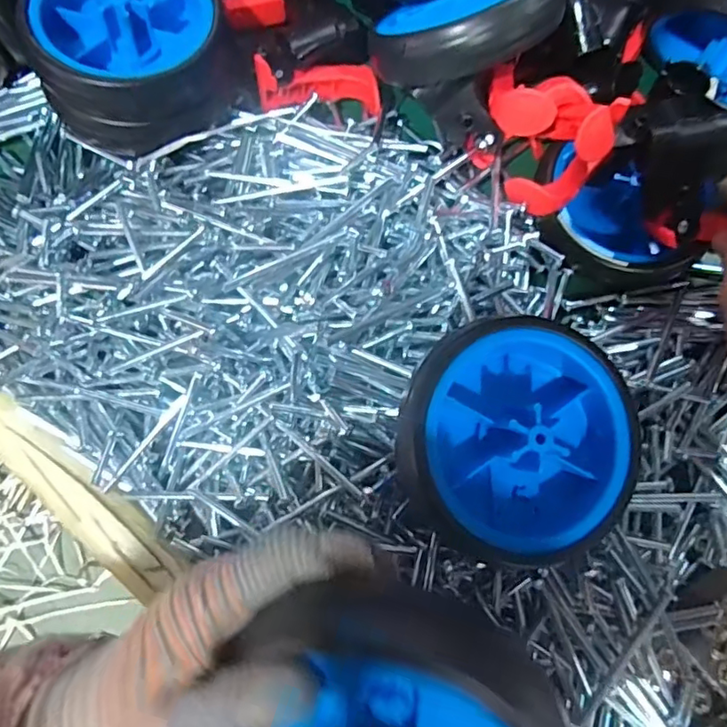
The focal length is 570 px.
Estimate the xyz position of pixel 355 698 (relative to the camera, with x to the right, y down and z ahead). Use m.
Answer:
(-0.003, 0.119, 0.204)

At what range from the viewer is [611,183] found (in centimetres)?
42.6

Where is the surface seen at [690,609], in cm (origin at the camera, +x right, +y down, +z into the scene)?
(20.8, 15.6, 36.5)

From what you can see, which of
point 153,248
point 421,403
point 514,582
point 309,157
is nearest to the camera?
point 421,403

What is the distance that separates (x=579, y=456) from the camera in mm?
335

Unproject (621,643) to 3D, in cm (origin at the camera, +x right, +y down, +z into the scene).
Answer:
(15.9, 17.3, 35.4)

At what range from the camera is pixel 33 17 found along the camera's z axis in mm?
368

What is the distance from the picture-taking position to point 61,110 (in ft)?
1.30

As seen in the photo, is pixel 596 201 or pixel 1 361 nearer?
pixel 1 361

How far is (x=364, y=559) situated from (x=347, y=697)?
4.7cm

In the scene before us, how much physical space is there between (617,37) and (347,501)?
38.8 cm

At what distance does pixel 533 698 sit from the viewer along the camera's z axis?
19.6 centimetres

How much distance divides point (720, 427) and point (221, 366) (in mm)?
336

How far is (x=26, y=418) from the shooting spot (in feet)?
1.25

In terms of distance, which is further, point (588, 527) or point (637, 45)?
point (637, 45)

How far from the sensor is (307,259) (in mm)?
370

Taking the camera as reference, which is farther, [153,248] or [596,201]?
[596,201]

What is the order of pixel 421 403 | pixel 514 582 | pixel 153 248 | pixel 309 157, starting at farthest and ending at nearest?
pixel 309 157 → pixel 153 248 → pixel 514 582 → pixel 421 403

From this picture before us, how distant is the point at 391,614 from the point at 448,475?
0.340 ft

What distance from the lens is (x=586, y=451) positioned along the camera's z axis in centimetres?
33.3

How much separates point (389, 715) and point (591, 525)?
0.502 ft

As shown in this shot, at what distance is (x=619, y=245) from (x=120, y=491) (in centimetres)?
40.1

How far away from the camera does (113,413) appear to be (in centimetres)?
39.1
